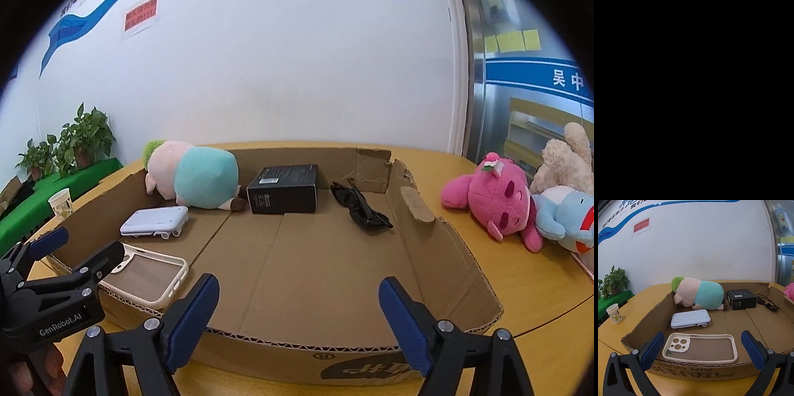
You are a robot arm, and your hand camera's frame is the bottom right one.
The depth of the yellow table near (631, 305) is 453 millimetres.
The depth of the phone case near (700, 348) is 175 millimetres.
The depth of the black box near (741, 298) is 290 millimetres.
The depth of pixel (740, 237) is 649 millimetres.
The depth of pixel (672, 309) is 295 millimetres.
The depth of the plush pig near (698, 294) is 289 millimetres.
